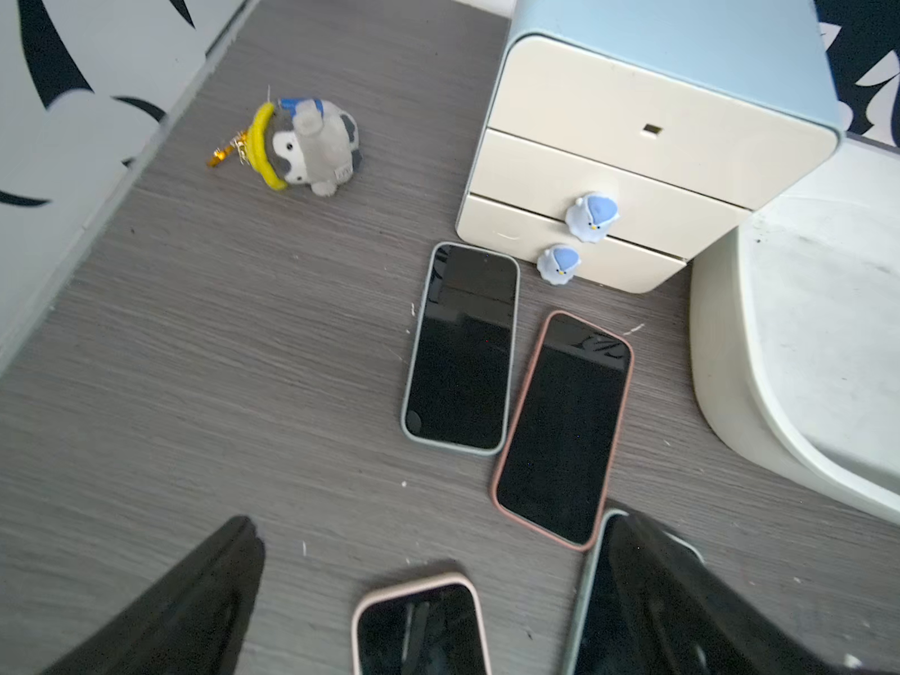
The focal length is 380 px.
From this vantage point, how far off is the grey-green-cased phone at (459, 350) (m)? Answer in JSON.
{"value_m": 0.283}

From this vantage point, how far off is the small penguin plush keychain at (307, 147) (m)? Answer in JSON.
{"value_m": 0.275}

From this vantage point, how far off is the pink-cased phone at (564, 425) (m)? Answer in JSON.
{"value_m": 0.275}

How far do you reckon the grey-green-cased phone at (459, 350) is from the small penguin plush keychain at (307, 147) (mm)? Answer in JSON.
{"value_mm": 179}

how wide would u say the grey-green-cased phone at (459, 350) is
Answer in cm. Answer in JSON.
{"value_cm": 7.5}

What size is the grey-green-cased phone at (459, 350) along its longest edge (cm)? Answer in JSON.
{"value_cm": 15.1}

